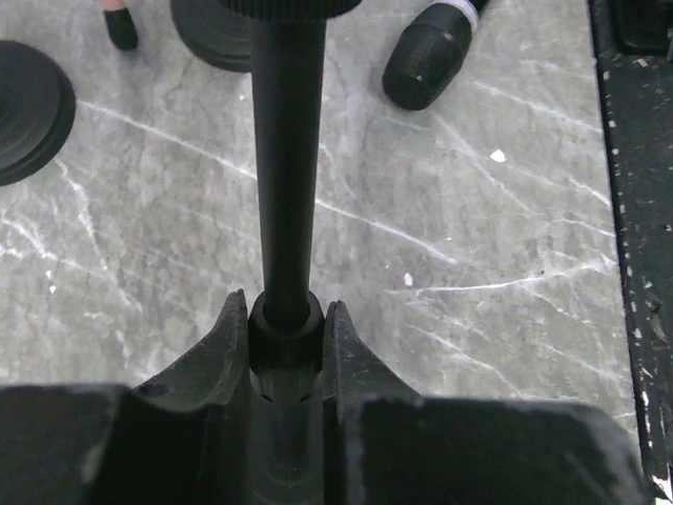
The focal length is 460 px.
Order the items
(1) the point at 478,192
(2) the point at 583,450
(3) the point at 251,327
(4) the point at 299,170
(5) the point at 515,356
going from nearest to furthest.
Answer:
(2) the point at 583,450
(4) the point at 299,170
(3) the point at 251,327
(5) the point at 515,356
(1) the point at 478,192

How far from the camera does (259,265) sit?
11.39 inches

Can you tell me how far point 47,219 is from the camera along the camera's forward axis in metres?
0.294

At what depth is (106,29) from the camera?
332 mm

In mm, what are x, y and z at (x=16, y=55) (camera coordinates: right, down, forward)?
(-226, -139, 308)

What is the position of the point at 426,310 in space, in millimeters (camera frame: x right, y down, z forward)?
(55, 36, 284)

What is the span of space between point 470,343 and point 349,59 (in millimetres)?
213

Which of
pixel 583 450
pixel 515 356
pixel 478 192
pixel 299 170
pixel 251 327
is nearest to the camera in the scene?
pixel 583 450

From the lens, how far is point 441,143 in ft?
1.028

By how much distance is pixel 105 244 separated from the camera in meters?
0.290

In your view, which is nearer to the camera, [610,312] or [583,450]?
[583,450]

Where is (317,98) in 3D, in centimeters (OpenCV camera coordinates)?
(-0.3, -2.6, 7.8)

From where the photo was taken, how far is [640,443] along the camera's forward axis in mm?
267

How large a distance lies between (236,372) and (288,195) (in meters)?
0.036

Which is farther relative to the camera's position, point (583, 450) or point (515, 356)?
point (515, 356)

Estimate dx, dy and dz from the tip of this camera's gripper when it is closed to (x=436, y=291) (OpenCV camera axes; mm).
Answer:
(75, 6, 139)

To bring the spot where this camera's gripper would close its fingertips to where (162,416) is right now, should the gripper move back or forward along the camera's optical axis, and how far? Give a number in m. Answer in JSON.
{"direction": "back", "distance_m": 0.116}

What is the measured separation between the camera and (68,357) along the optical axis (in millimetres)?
271

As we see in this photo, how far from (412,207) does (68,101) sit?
0.250 m

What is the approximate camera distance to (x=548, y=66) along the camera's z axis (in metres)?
0.330

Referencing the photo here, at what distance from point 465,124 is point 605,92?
4.10 inches

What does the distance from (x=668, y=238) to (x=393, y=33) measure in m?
0.231

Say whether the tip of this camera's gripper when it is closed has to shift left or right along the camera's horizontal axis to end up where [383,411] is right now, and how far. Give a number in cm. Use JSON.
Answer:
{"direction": "right", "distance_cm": 1.6}

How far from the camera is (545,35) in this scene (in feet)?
1.106

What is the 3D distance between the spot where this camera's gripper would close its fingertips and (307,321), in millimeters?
30

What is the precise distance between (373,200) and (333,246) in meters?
0.041
